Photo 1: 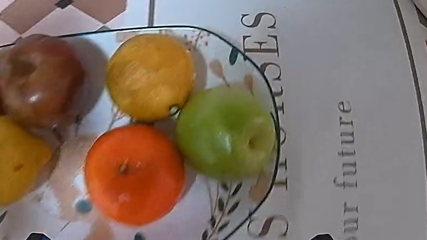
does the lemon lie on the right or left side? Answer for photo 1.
left
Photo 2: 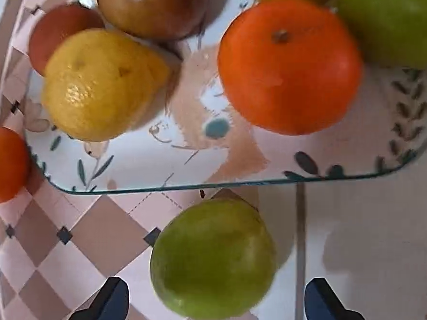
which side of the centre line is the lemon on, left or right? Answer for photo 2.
left
